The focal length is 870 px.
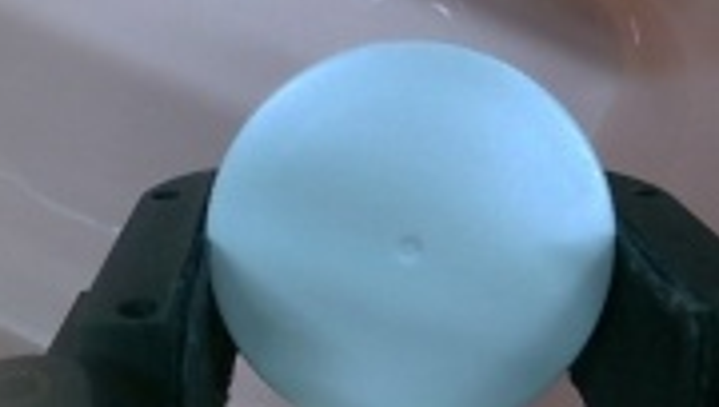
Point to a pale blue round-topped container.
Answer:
[405,257]

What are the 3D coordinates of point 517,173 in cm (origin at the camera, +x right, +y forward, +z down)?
(1.5, 8.5, -0.3)

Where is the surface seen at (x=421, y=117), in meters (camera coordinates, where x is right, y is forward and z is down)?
(0.006, 0.085, -0.008)

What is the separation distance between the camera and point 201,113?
219 millimetres

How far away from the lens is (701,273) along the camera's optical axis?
0.260 ft

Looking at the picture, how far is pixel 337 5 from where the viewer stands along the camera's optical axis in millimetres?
211

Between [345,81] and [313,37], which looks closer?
[345,81]

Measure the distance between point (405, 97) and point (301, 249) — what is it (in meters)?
0.018

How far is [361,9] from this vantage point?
21.1 centimetres

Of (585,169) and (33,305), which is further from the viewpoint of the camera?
(33,305)

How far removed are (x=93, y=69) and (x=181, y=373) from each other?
0.528 ft

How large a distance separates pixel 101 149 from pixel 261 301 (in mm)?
150

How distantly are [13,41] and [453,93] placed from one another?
16.6 cm

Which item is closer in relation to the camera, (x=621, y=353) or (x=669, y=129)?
(x=621, y=353)

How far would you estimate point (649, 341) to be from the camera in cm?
8.0

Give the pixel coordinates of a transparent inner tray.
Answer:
[73,69]

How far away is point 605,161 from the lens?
0.210m

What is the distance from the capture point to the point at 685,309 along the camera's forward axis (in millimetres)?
74

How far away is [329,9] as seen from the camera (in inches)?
8.32
